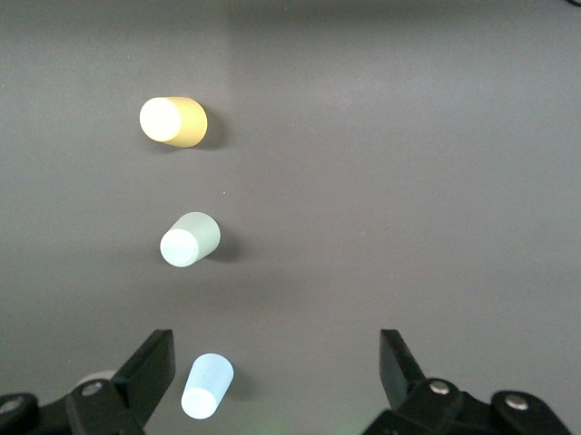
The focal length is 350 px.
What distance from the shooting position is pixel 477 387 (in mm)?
621

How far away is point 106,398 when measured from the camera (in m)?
0.103

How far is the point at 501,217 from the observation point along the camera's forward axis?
553 millimetres

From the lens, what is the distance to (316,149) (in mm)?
542

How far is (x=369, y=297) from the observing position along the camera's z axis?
0.592 metres

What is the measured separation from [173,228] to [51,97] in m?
0.291

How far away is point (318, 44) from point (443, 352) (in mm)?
547

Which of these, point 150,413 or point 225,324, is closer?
point 150,413

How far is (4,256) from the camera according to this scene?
601mm

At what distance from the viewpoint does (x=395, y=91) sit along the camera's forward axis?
0.519 m

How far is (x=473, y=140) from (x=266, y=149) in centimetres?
31.5

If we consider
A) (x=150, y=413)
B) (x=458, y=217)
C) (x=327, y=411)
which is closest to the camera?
(x=150, y=413)

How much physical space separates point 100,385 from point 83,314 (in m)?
0.610

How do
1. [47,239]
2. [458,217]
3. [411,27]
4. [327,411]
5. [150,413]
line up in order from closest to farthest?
[150,413]
[411,27]
[458,217]
[47,239]
[327,411]

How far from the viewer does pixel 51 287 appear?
0.611m

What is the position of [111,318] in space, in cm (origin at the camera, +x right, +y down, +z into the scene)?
(-32.3, 17.7, 62.0)

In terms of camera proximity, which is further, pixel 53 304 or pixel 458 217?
pixel 53 304

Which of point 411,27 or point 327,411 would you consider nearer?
point 411,27

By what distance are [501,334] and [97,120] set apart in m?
0.754

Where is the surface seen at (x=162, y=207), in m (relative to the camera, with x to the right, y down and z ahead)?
(-0.213, -0.019, 0.572)

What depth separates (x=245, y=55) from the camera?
1.693ft

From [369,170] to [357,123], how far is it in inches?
2.92

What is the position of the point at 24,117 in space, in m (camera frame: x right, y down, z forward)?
(-0.423, -0.160, 0.548)
